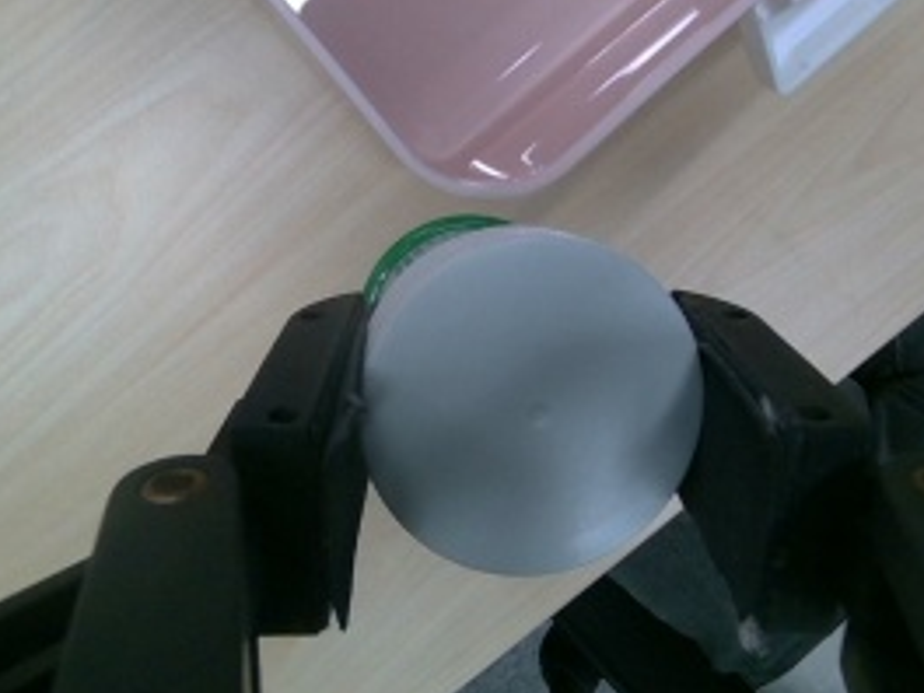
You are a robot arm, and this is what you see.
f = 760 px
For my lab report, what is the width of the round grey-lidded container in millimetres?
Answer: 41
